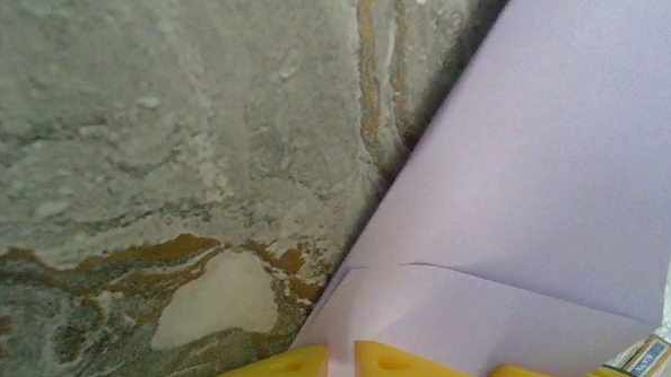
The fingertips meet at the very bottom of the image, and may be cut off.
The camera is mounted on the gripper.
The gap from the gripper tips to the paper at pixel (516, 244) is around 0.049 m.
